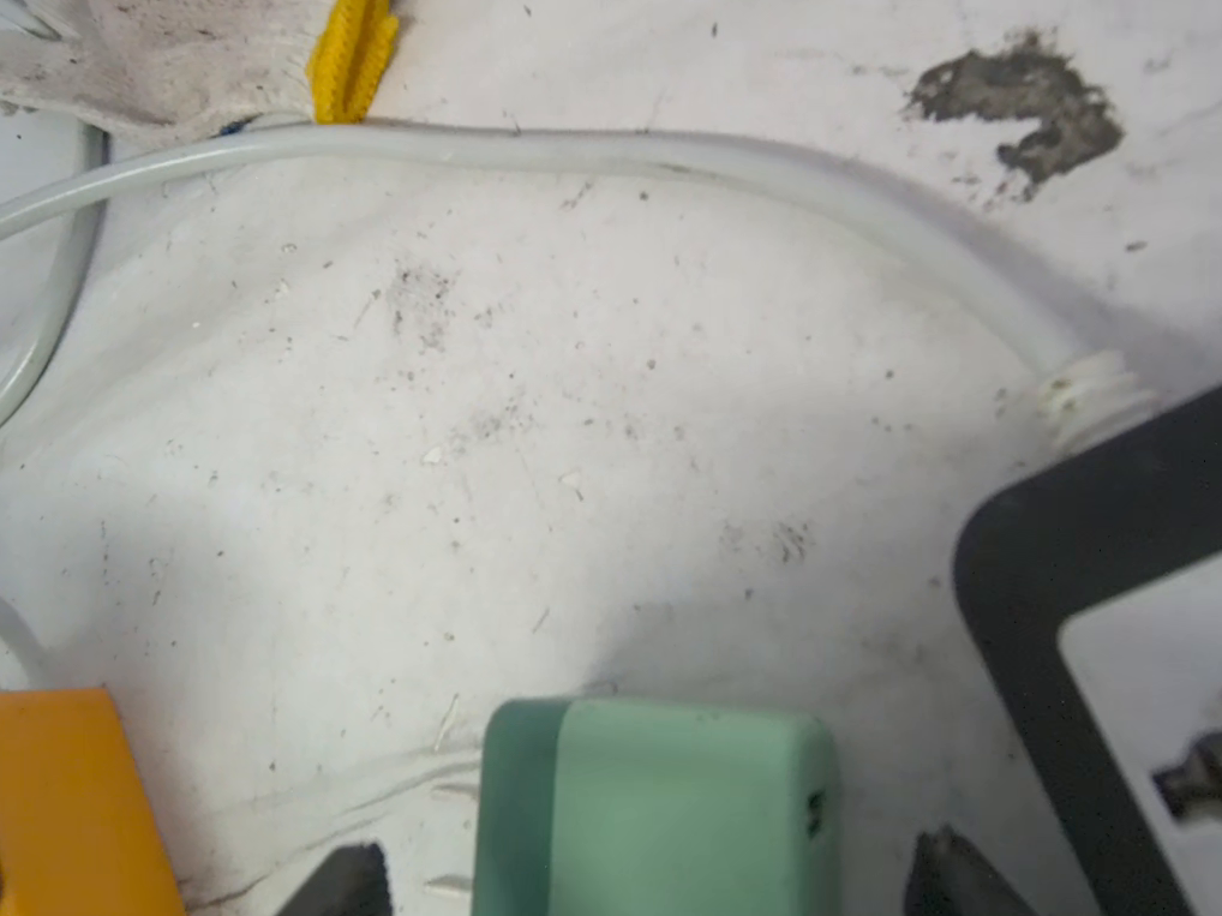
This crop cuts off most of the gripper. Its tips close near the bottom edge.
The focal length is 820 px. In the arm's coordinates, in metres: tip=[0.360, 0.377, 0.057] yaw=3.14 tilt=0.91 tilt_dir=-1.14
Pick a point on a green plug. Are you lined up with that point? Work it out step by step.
Green plug: at (660, 893)
Spot straight below the gripper: (656, 871)
Gap right in the image ≈ 0.000 m
Gap up in the image ≈ -0.002 m
Image right, in the arm's axes = (cos(yaw), sin(yaw)) = (cos(3.14), sin(3.14)) = (-1.000, 0.002)
Image up, in the arm's axes = (-sin(yaw), cos(yaw)) = (-0.002, -1.000)
Move = gap right × image right + gap up × image up = 0.000 × (-1.000, 0.002) + (-0.002) × (-0.002, -1.000) = (0.000, 0.002) m
New position = tip + move = (0.360, 0.377) + (0.000, 0.002) = (0.360, 0.379) m
Distance to move = √(0.000² + 0.002²) = 0.002 m
Lined up (within 0.02 m)? 0.002 < 0.02, so yes
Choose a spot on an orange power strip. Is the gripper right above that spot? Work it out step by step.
Orange power strip: at (87, 845)
Spot straight below the gripper: (656, 871)
Gap right in the image ≈ -0.132 m
Gap up in the image ≈ -0.005 m (as if seen from straight overhead; perspective puts the point's pixel above the landing spot)
Image right, in the arm's axes = (cos(yaw), sin(yaw)) = (cos(3.14), sin(3.14)) = (-1.000, 0.002)
Image up, in the arm's axes = (-sin(yaw), cos(yaw)) = (-0.002, -1.000)
Move = gap right × image right + gap up × image up = -0.132 × (-1.000, 0.002) + (-0.005) × (-0.002, -1.000) = (0.132, 0.005) m
New position = tip + move = (0.360, 0.377) + (0.132, 0.005) = (0.492, 0.382) m
Distance to move = √(0.132² + 0.005²) = 0.132 m
Lined up (within 0.02 m)? 0.132 ≥ 0.02, so no
